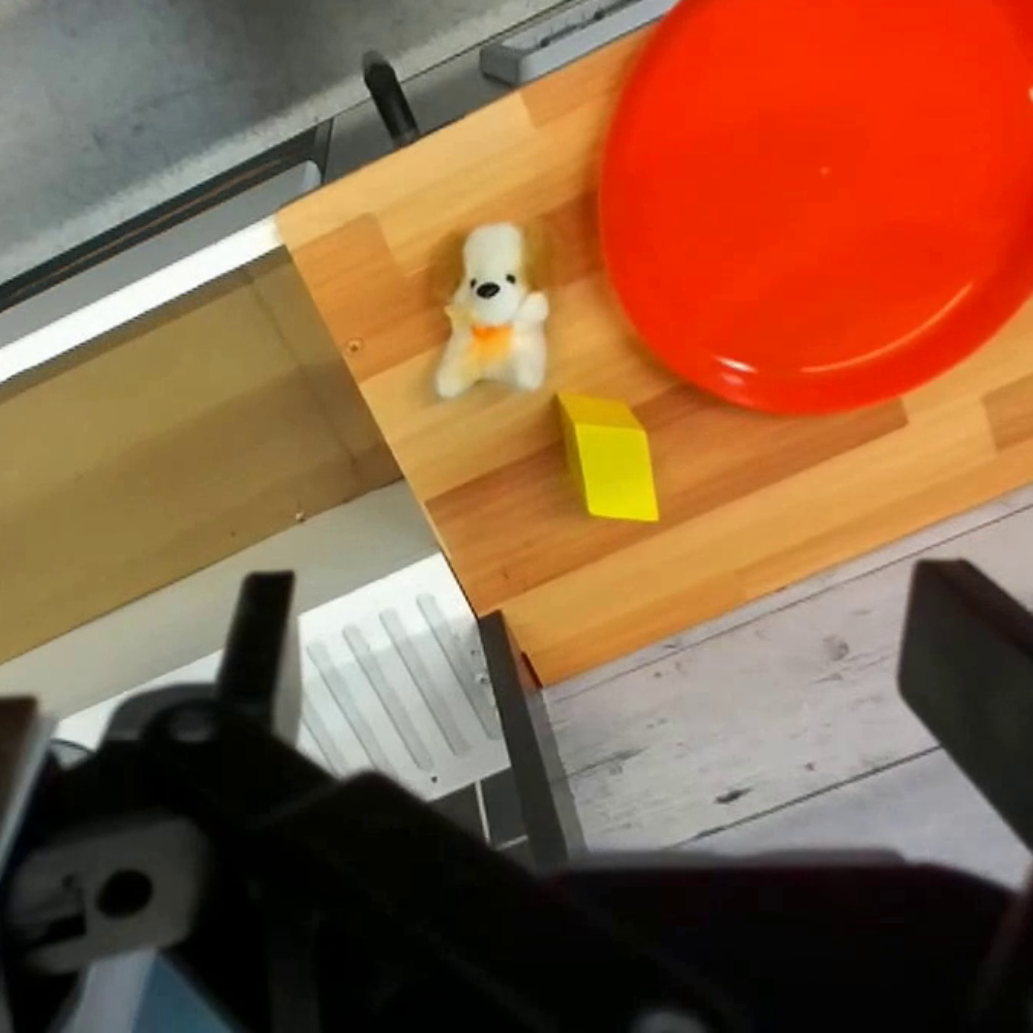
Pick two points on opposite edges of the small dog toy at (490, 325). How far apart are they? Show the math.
Real size: about 5.9 cm
Edge pixels: (490, 225), (490, 382)
Size in the image = 382 - 225 = 157 px
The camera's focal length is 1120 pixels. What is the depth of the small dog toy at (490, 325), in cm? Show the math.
Depth = focal length * real size / size in the image = 1120 * 5.9 / 157 = 42.1 cm
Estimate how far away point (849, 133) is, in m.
0.408
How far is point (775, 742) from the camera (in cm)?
39.2
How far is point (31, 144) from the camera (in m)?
0.981
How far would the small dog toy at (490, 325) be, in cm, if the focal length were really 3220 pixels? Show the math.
Depth = focal length * real size / size in the image = 3220 * 5.9 / 157 = 121.0 cm
